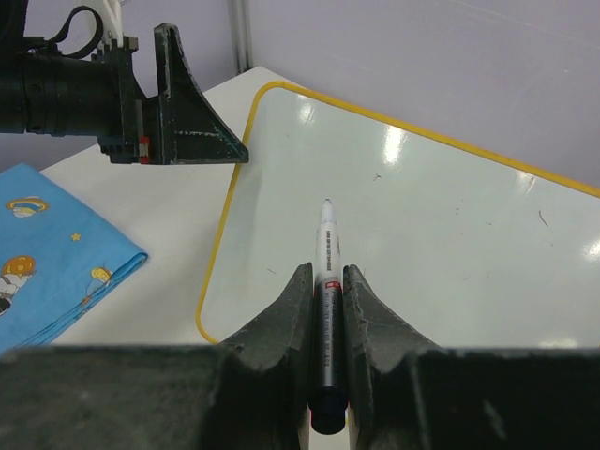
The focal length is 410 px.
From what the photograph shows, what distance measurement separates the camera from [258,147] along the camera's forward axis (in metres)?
0.39

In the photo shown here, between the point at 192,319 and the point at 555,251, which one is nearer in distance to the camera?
the point at 555,251

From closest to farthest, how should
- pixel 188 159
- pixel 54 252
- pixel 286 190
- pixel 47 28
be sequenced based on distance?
pixel 188 159 → pixel 286 190 → pixel 54 252 → pixel 47 28

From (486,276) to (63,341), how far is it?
44.5cm

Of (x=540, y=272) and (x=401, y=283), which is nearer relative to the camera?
(x=540, y=272)

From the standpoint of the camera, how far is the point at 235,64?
2.994ft

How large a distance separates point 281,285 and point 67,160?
470mm

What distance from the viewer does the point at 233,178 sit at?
1.323ft

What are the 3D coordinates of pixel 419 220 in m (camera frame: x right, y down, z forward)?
(0.099, -0.004, 0.329)

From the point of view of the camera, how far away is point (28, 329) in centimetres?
47.0

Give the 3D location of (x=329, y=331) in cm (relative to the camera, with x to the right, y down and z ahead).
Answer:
(0.8, 2.9, 10.9)

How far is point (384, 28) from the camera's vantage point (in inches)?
25.80

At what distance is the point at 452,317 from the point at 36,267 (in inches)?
19.22

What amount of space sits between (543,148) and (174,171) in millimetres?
574

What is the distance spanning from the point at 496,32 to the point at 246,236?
0.46 m

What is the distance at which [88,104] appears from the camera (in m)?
0.30

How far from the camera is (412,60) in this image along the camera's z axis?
65.3 cm

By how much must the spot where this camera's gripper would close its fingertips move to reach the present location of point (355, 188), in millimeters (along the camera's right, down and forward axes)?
(38, -49, 201)

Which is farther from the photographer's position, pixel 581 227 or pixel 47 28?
pixel 47 28

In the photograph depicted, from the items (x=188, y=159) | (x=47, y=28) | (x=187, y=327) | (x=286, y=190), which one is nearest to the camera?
(x=188, y=159)

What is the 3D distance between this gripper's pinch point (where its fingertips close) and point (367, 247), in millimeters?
208

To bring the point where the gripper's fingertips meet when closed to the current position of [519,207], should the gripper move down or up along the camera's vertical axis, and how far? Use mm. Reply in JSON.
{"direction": "up", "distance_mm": 31}

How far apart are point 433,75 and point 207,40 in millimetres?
457

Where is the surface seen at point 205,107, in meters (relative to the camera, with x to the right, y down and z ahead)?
(-0.074, -0.093, 0.328)

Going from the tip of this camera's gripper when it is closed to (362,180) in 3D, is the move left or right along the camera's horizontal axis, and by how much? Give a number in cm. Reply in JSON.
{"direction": "right", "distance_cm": 4.3}

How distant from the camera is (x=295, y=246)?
15.08 inches

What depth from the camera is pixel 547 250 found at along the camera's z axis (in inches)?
11.38
